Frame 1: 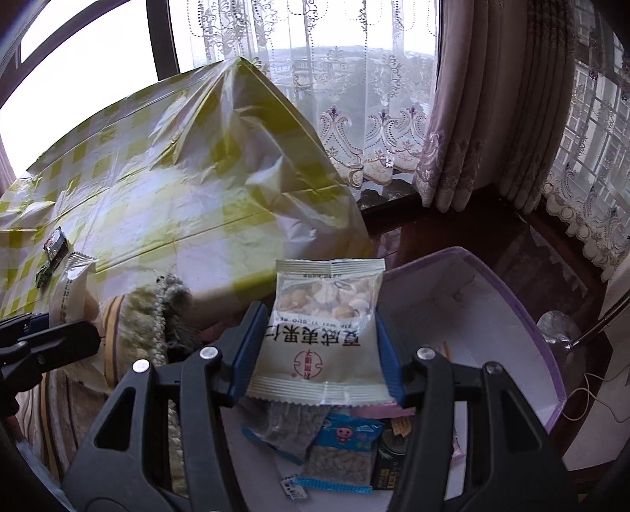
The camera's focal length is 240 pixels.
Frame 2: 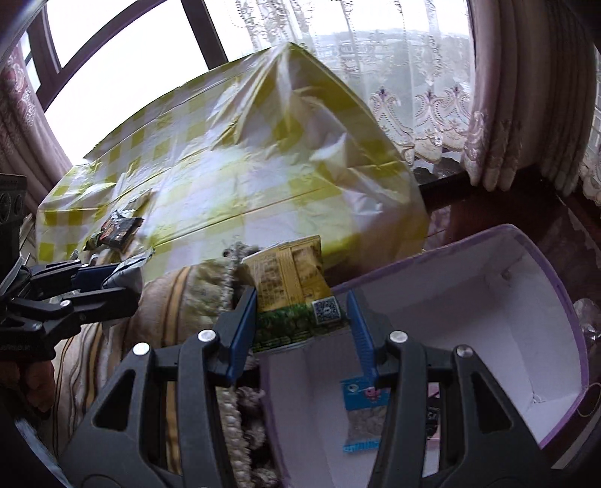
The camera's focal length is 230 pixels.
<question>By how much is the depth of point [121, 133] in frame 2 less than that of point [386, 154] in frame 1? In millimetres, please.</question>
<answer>462 mm.</answer>
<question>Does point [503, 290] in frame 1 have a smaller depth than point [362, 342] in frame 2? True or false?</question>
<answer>False.</answer>
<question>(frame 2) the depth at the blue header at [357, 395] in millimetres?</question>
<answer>About 213 mm.</answer>
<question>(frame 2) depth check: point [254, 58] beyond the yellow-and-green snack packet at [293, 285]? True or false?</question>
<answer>True.</answer>
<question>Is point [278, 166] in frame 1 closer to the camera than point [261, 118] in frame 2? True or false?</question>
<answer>True.</answer>
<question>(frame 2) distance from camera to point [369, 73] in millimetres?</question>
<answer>About 675 mm.</answer>
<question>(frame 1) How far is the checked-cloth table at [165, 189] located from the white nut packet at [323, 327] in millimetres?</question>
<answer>About 339 mm.</answer>
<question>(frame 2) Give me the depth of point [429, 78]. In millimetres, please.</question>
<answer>About 662 mm.</answer>
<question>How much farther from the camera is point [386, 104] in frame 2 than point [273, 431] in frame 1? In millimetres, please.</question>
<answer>606 mm.</answer>
